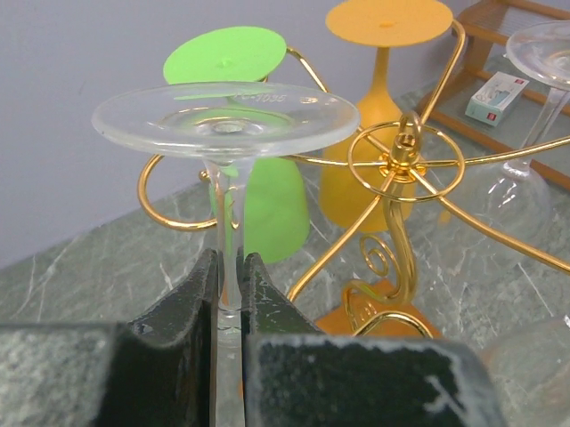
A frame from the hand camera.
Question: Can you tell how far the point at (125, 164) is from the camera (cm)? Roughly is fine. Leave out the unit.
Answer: 54

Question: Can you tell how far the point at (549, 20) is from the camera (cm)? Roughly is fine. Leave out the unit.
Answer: 64

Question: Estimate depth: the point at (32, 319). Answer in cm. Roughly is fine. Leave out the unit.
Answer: 48

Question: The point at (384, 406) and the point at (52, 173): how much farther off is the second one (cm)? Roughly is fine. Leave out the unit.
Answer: 46

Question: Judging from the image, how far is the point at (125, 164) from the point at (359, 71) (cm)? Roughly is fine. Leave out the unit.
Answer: 42

